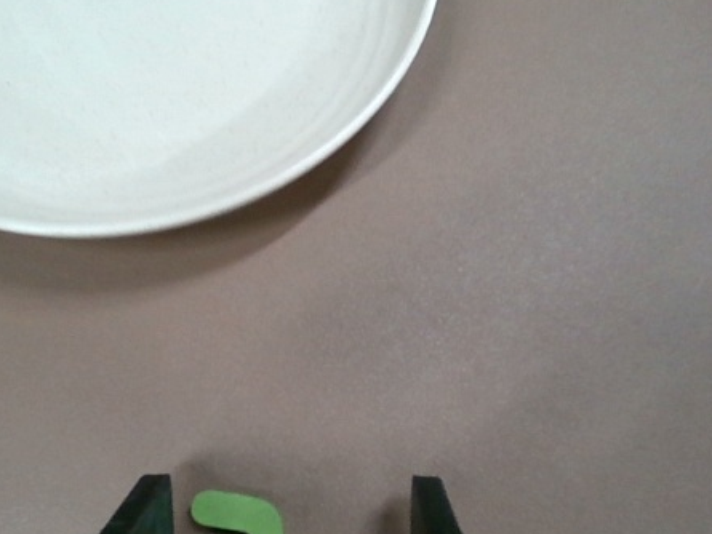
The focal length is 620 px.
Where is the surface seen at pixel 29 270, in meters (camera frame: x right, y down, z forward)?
(-0.095, 0.001, 0.175)

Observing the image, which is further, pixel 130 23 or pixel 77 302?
pixel 130 23

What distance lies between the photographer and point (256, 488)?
0.159 m

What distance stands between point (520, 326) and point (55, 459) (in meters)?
0.133

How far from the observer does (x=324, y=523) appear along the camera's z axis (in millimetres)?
158

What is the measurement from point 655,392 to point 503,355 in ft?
0.143

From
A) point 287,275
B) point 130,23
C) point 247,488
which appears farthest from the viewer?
point 130,23

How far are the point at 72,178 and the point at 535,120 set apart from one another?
0.144 metres

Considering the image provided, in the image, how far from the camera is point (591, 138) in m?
0.201

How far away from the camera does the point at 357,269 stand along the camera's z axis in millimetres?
181

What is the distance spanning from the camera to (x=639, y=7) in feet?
0.723

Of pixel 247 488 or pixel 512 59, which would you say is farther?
pixel 512 59

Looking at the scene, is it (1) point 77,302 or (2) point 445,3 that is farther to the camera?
(2) point 445,3

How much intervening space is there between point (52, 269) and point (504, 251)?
13.3cm

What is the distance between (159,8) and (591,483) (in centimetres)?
19.6

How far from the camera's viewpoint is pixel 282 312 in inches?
6.92

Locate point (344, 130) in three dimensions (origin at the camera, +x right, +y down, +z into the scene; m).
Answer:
(-0.003, -0.036, 0.166)

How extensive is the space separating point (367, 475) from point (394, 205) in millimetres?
79

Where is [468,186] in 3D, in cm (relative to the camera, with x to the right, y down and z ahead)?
(3.4, -2.5, 19.3)

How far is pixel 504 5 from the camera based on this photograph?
0.712ft

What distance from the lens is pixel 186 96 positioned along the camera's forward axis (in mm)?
194

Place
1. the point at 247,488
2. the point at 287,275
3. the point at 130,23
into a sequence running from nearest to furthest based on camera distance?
the point at 247,488 < the point at 287,275 < the point at 130,23

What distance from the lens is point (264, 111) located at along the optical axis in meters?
0.192
